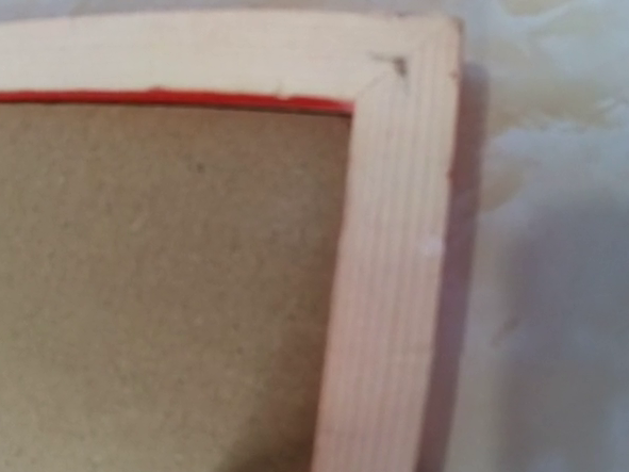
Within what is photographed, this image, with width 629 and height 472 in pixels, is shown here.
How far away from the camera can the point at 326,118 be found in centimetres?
9.4

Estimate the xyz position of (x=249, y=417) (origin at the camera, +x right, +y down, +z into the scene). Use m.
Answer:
(-0.012, 0.035, 0.101)

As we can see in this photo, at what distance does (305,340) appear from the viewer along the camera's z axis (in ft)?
0.326

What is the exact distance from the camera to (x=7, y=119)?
0.109m

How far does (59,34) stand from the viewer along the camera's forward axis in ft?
0.319

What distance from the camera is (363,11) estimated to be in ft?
0.337

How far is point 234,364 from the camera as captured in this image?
0.334ft

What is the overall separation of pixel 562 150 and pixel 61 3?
11.8cm

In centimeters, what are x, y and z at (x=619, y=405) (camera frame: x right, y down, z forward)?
(5.6, 3.1, 8.8)

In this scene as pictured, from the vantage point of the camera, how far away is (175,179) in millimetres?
102

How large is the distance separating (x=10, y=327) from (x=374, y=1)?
10.3 centimetres

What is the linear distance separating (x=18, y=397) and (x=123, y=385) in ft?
0.090

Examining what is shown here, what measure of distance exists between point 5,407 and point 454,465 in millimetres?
96

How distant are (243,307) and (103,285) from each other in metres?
0.030

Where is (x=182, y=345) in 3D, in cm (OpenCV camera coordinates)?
(-2.6, 2.1, 10.3)

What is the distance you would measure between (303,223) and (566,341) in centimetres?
5.3

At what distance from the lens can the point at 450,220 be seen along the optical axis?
9.7 cm

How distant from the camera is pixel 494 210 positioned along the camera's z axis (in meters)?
0.096
